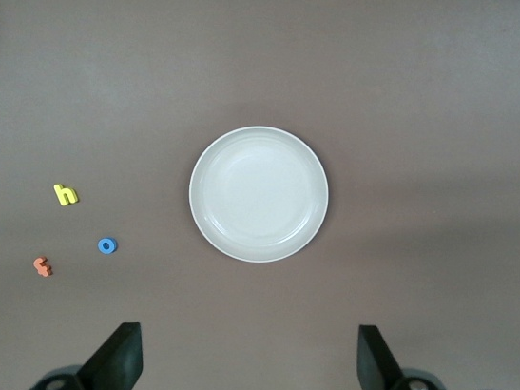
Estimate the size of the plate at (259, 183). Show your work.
Actual span ≈ 19.7 cm
Opposite edges: (189, 194), (327, 194)
Apparent span = 327 − 189 = 138 px
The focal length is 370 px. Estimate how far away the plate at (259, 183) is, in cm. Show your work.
Distance = focal length × actual span ÷ apparent span = 370 × 19.7 ÷ 138 = 52.8 cm
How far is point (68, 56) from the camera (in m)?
0.512
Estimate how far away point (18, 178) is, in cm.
54.9
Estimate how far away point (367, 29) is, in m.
0.500
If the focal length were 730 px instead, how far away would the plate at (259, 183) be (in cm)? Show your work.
Distance = focal length × actual span ÷ apparent span = 730 × 19.7 ÷ 138 = 104.2 cm
